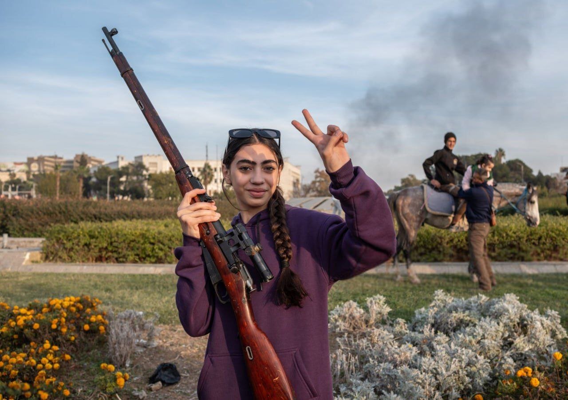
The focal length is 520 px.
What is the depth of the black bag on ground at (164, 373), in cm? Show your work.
Endpoints: (149, 377), (180, 377)
Real size ≈ 32.4 cm
Size in the image = 180 - 149 = 31 px
Distance from the camera = focal length · real size / size in the image = 520 · 32.4 / 31 = 543.5 cm
